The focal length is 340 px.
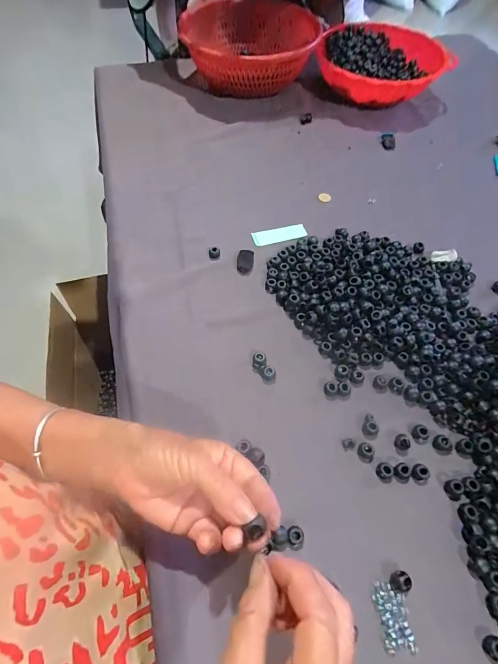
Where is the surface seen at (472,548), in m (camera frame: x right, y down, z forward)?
(0.198, 0.191, 0.303)

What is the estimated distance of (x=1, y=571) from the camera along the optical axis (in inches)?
7.36

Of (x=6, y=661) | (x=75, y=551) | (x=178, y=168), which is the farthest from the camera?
(x=178, y=168)

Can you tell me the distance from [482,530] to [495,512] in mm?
25

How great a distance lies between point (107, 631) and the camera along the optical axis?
249 millimetres

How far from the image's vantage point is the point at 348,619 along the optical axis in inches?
7.27

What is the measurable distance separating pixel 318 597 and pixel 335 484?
184 millimetres

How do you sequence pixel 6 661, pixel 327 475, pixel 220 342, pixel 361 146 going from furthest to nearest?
pixel 361 146, pixel 220 342, pixel 327 475, pixel 6 661

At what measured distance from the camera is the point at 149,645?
0.29m

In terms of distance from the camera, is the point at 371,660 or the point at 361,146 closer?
the point at 371,660

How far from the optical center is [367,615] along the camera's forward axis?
0.28 metres

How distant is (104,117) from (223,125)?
0.29m

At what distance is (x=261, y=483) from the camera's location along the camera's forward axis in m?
0.26

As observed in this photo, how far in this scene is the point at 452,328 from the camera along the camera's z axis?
1.361 feet

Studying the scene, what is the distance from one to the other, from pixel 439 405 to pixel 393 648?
8.53 inches

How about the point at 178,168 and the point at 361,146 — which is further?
the point at 178,168

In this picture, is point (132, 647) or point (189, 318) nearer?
point (132, 647)

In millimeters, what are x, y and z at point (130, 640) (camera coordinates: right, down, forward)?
(-94, 243, 271)

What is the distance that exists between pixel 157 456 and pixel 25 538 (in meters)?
0.09

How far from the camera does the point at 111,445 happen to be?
0.860 ft

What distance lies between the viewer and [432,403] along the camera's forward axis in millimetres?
368

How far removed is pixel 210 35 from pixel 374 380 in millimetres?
770

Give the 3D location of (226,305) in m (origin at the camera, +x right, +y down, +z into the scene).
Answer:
(-0.029, -0.033, 0.438)
